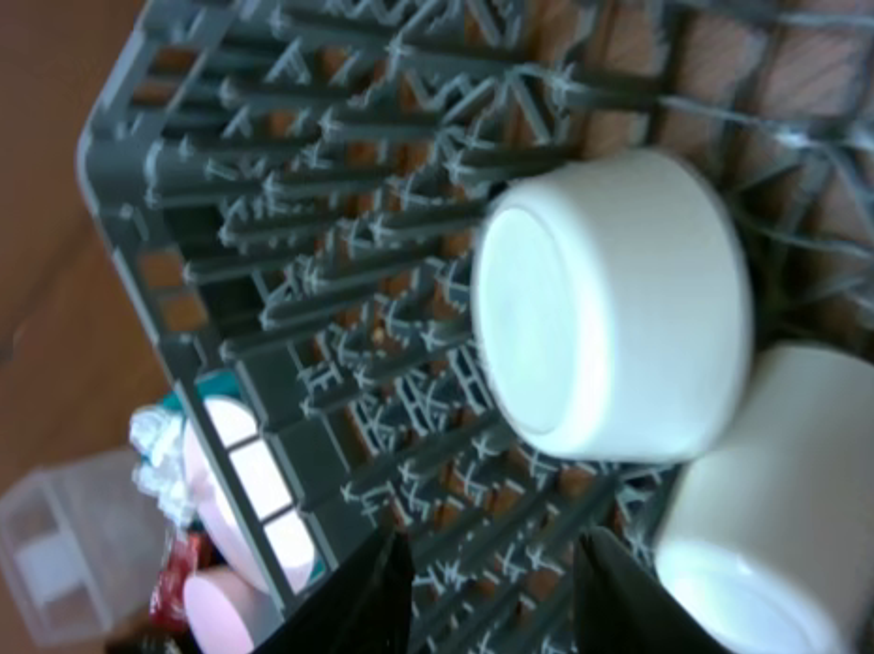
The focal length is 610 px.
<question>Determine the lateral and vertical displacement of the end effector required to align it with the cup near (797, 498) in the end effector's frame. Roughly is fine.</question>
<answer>Right 9 centimetres; down 5 centimetres.</answer>
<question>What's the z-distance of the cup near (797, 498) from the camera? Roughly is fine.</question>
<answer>18 centimetres.</answer>
